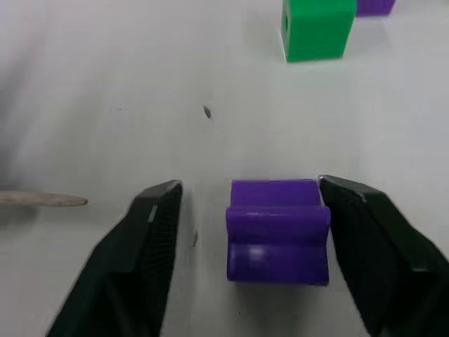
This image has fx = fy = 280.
The estimated width of the purple plastic cube at pixel (278, 219) is 1.2 inches.
Between the lime green block at pixel (316, 24) and the purple plastic cube at pixel (278, 219), the distance is 4.0 inches.
